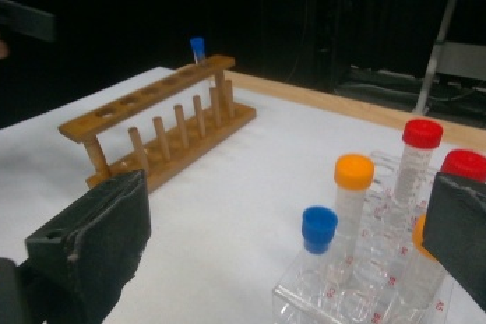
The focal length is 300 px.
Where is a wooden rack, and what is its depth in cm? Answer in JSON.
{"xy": [162, 157], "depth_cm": 35.4}
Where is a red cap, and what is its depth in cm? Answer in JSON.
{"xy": [422, 131], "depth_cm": 17.8}
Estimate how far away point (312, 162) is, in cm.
36.9
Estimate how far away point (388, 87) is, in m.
1.94
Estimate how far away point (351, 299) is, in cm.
15.9
